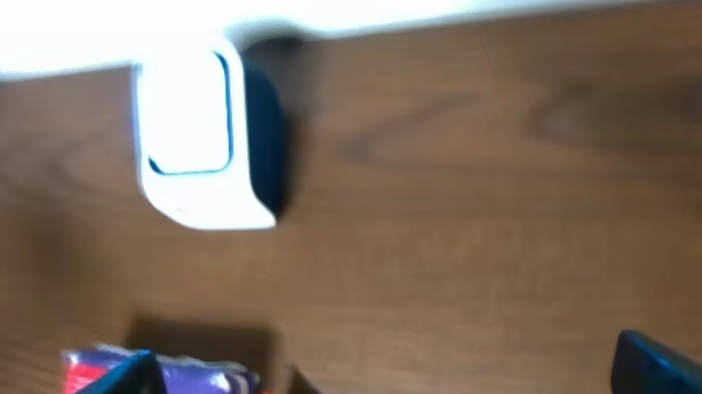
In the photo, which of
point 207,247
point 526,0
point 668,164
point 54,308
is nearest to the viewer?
point 668,164

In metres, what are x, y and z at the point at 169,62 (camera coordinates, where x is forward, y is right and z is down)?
(0.353, -0.125, -0.093)

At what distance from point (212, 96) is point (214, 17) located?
0.112 m

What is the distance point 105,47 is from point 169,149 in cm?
19.5

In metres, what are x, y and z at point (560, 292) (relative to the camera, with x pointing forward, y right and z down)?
(0.306, 0.131, 0.060)

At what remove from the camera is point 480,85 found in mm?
362

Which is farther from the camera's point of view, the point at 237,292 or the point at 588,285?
the point at 237,292

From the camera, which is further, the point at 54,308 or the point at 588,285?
the point at 54,308

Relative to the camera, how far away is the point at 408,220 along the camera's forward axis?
353mm

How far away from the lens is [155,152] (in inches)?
14.17

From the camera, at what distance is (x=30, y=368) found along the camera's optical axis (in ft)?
1.429

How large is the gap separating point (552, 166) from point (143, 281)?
13.04 inches

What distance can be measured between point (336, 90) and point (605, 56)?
0.199m

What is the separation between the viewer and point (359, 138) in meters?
0.386

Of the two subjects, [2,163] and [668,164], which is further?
[2,163]

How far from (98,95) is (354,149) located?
0.282m

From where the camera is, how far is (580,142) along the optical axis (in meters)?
0.326

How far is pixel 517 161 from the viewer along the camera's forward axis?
13.29 inches

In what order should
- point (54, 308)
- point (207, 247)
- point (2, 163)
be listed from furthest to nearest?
point (2, 163)
point (54, 308)
point (207, 247)

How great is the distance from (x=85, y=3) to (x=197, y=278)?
241mm

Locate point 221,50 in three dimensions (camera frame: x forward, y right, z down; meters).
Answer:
(0.343, -0.087, -0.099)

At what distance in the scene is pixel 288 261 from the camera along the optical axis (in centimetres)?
37.7

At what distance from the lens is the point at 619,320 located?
290 mm
